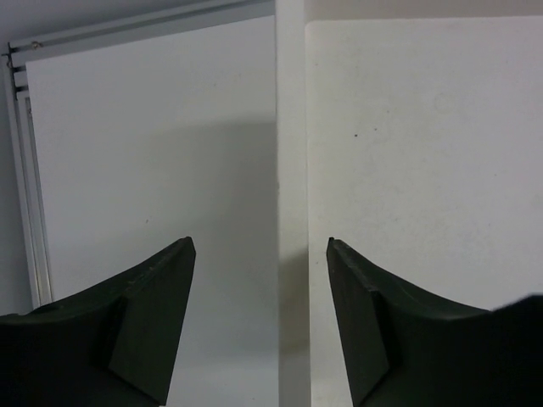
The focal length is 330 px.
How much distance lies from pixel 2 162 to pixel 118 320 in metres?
0.557

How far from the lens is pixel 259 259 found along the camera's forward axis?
42.3 cm

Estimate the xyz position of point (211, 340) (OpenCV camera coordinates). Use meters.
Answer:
(-0.079, 0.172, 0.418)

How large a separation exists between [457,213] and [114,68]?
0.458 meters

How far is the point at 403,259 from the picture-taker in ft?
0.615

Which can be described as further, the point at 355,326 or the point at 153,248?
the point at 153,248

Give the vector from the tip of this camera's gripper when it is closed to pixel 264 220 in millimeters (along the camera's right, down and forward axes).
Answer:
(-7, 2, 277)

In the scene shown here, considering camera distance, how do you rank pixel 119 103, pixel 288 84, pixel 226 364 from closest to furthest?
1. pixel 288 84
2. pixel 226 364
3. pixel 119 103

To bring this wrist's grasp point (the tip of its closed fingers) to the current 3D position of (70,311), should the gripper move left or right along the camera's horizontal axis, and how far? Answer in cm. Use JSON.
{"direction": "left", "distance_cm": 3.6}

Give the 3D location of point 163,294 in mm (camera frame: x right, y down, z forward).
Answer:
(-35, 29, 105)

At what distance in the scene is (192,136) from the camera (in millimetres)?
438

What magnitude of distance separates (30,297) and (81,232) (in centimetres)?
14.1

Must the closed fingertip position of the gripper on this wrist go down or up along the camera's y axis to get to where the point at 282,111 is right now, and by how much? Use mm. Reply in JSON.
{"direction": "up", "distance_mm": 64}

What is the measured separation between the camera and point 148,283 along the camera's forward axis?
94 mm

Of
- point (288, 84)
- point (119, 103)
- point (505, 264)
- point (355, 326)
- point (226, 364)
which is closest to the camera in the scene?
point (355, 326)

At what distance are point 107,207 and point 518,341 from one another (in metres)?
0.470

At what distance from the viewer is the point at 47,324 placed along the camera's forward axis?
0.174 ft

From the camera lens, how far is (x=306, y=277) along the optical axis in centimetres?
15.6

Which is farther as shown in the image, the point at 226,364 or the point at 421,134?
the point at 226,364

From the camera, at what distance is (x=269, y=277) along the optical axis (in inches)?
16.56

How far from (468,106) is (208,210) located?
0.317 meters

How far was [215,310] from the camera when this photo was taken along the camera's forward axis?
0.420 m

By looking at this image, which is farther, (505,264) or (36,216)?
(36,216)

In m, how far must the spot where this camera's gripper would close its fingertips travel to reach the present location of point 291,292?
0.028

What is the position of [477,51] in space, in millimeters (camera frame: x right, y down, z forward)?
(120, -90, 195)

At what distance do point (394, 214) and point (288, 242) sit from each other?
7.1 centimetres

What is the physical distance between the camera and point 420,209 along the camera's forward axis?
0.621 feet
